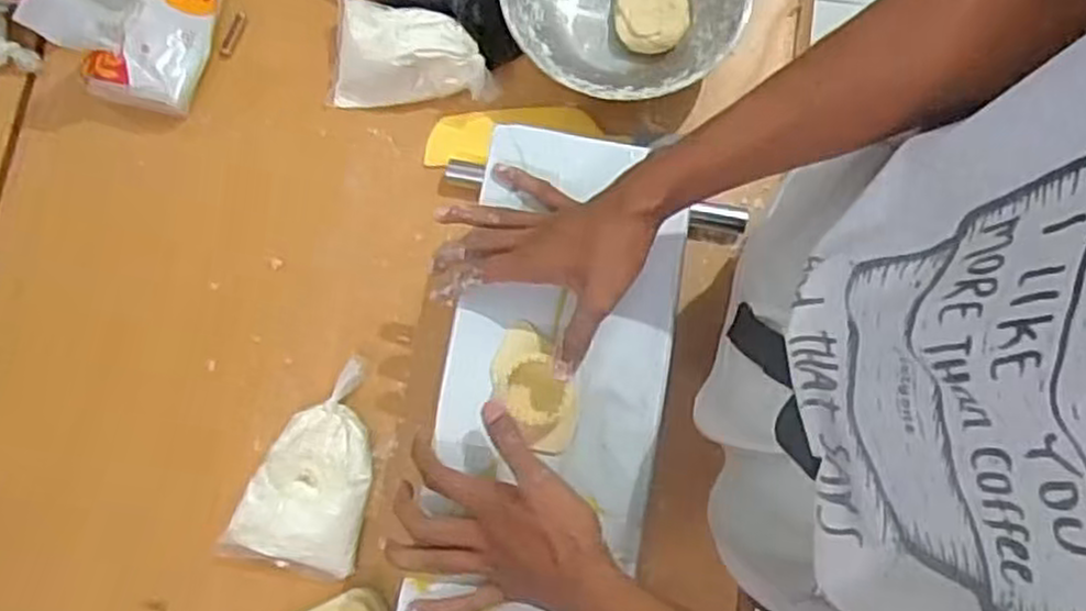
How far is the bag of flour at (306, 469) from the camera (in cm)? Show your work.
Edges: (353, 358), (299, 570)
Real span ≈ 18.9 cm
Span in pixels = sqrt((353 - 299)^2 + (570 - 358)^2) = 219 px
Focal length ≈ 820 px
Distance = focal length * real span / span in pixels = 820 * 18.9 / 219 = 70.8 cm
